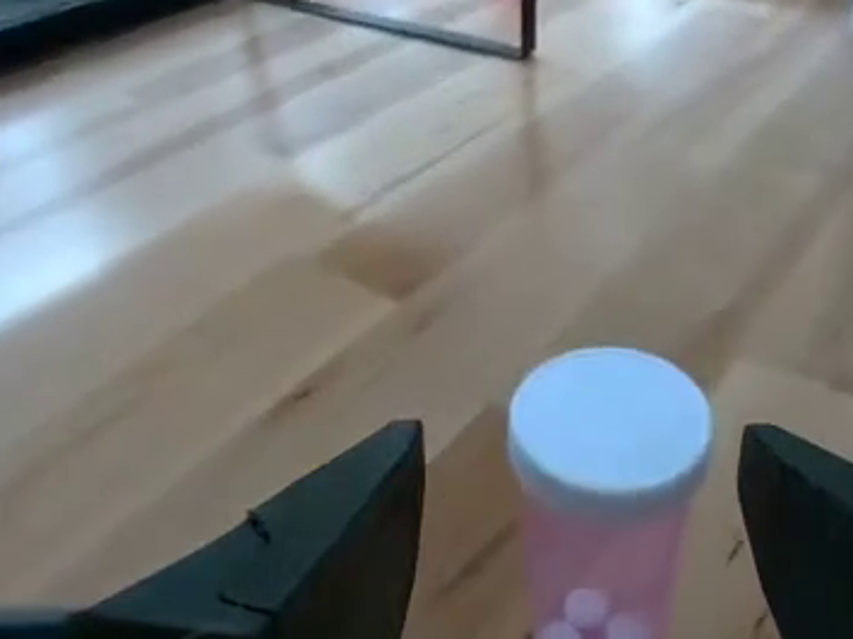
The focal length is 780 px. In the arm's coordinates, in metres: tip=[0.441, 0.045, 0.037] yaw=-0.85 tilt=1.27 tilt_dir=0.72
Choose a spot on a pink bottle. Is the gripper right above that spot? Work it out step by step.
Pink bottle: pixel (606, 522)
Going straight down, the gripper lands at: (598, 461)
Gap right in the image: about -0.001 m
Gap up in the image: about -0.016 m
Image right, in the arm's axes = (cos(yaw), sin(yaw)) = (cos(-0.85), sin(-0.85)) = (0.660, -0.751)
Image up, in the arm's axes = (-sin(yaw), cos(yaw)) = (0.751, 0.660)
Move = gap right * image right + gap up * image up = -0.001 * (0.660, -0.751) + (-0.016) * (0.751, 0.660) = (-0.013, -0.010) m
New position = tip + move = (0.441, 0.045) + (-0.013, -0.010) = (0.428, 0.035) m
Distance to move = sqrt((-0.013)^2 + (-0.010)^2) = 0.016 m
Lined up (within 0.02 m)? 0.016 < 0.02, so yes
